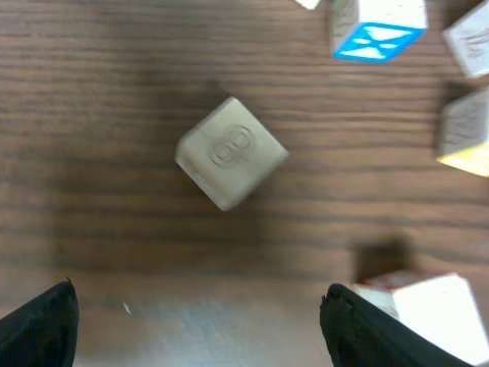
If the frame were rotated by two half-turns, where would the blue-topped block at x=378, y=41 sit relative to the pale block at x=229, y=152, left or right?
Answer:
right
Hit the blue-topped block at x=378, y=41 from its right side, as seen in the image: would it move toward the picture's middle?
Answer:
yes
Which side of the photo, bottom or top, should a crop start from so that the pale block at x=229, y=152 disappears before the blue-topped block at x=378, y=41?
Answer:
bottom
